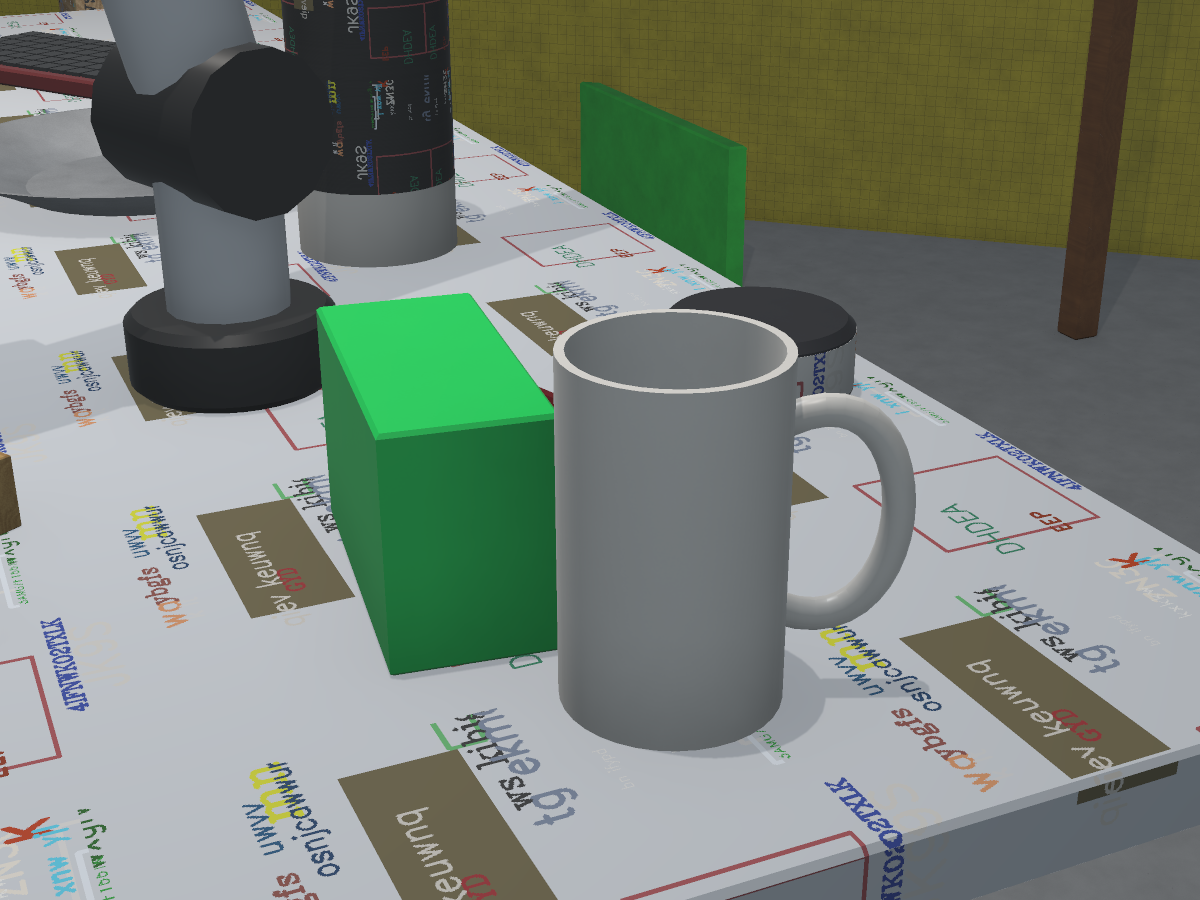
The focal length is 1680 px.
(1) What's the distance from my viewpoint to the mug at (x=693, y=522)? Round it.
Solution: 45 centimeters
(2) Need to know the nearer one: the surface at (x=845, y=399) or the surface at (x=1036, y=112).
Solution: The surface at (x=845, y=399)
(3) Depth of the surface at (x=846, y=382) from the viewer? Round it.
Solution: 71 centimeters
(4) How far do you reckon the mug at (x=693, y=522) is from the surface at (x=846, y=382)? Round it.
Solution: 28 centimeters
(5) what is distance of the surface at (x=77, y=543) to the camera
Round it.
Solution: 60 centimeters
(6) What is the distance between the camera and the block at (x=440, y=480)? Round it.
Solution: 50 centimeters
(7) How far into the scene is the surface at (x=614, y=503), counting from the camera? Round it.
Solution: 45 centimeters
